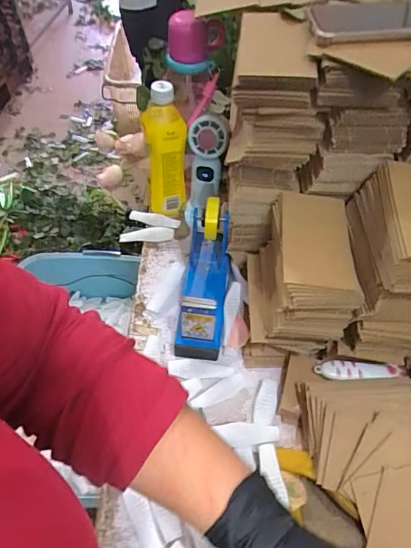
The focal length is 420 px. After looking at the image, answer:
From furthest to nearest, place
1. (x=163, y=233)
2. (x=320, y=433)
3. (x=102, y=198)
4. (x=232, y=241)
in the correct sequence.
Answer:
1. (x=102, y=198)
2. (x=163, y=233)
3. (x=232, y=241)
4. (x=320, y=433)

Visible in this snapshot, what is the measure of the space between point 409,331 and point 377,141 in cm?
21.9

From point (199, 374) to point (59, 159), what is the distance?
2.342 meters

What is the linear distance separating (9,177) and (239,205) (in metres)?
2.293

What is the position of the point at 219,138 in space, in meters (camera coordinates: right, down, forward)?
(0.020, -0.199, 0.618)

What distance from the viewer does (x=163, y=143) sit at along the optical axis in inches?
24.72

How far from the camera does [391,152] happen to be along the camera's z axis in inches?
18.99

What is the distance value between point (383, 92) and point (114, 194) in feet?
6.767

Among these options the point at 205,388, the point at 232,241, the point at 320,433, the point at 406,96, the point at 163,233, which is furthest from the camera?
the point at 163,233

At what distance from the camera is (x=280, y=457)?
18.84 inches

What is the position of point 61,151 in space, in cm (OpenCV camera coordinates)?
(-88.5, -75.4, 258.8)

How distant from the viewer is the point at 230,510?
0.247m

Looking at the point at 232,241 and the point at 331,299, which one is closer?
the point at 331,299

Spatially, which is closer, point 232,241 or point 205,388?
point 205,388

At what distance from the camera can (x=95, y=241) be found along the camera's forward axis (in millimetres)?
1776

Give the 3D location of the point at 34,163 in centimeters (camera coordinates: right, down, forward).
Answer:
(-103.7, -67.1, 254.8)

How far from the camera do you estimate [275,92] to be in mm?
424

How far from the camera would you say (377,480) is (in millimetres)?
440

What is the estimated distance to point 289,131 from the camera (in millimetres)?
473

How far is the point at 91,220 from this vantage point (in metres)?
1.887

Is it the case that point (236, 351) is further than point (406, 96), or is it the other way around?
point (236, 351)

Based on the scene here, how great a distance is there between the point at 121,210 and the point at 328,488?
1931 mm

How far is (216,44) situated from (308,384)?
49.7 cm
